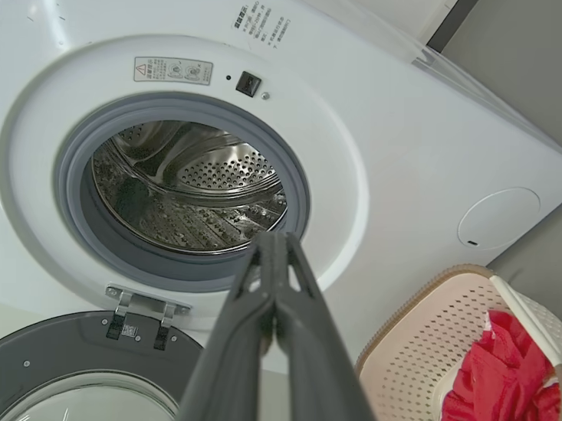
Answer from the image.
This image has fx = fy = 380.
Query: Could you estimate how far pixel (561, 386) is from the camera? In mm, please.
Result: 338
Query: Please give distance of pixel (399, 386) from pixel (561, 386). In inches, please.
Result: 11.9
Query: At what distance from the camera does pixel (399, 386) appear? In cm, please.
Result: 60.5
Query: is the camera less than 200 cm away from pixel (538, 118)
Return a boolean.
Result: true
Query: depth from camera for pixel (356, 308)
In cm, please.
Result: 64.4
